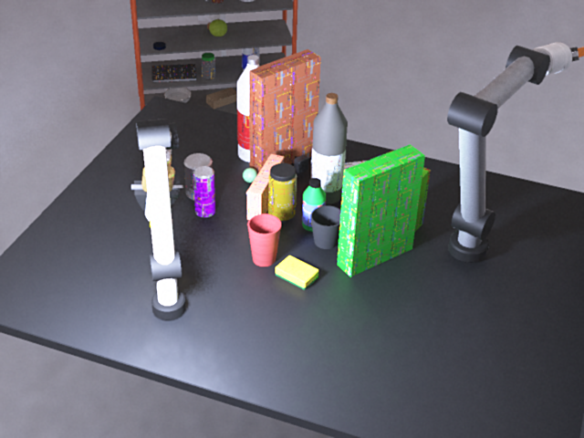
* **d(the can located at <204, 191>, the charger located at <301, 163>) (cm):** 33
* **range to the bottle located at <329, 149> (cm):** 239
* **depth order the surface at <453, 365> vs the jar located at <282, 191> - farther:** jar located at <282, 191>
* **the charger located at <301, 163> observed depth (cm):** 259
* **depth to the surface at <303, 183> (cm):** 257
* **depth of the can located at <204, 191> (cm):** 239
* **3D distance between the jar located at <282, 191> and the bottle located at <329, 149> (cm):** 16
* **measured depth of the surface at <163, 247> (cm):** 204
